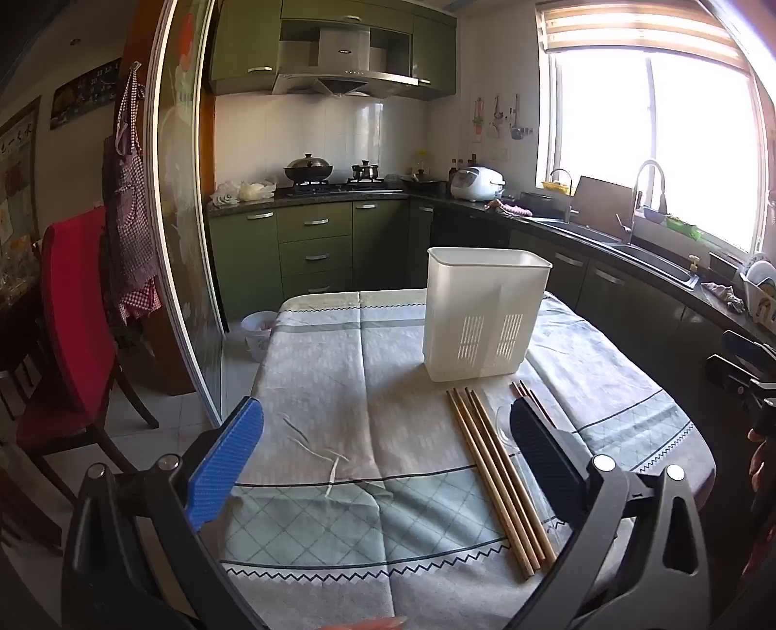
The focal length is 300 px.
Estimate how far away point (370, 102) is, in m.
1.913
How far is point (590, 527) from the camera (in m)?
0.042
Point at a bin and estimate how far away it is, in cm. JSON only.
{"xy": [257, 332], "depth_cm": 146.2}
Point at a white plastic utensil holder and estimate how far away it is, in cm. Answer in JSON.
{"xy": [485, 315], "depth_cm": 32.4}
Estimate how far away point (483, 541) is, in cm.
18.4
